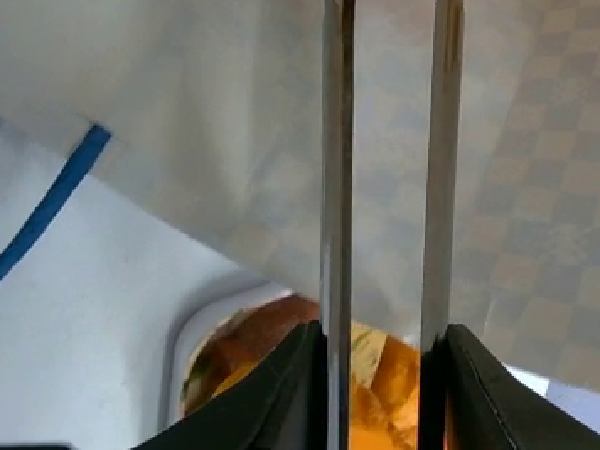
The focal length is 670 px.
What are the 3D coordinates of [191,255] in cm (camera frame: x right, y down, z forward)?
(-3.6, 1.0, 23.2)

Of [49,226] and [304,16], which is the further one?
[304,16]

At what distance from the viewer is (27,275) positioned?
19.4 cm

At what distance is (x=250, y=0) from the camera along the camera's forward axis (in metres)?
0.201

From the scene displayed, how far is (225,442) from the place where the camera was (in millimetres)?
80

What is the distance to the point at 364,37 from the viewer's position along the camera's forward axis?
0.795 feet

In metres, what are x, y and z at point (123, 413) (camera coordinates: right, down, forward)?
(-0.062, 0.067, 0.245)

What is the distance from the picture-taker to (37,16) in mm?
164

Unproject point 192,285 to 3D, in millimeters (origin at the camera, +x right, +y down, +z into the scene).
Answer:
(-37, 21, 239)

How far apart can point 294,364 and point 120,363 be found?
140mm

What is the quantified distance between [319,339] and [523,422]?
4.9 centimetres

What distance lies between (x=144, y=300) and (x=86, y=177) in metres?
0.052

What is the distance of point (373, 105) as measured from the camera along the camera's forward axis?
0.257 meters

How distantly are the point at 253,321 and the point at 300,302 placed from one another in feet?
0.069

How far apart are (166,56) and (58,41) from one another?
0.030 metres

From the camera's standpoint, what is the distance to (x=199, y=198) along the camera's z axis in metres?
0.221

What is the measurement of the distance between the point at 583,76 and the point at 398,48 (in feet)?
0.233

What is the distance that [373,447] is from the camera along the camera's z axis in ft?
0.788

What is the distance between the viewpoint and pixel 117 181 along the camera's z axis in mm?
199
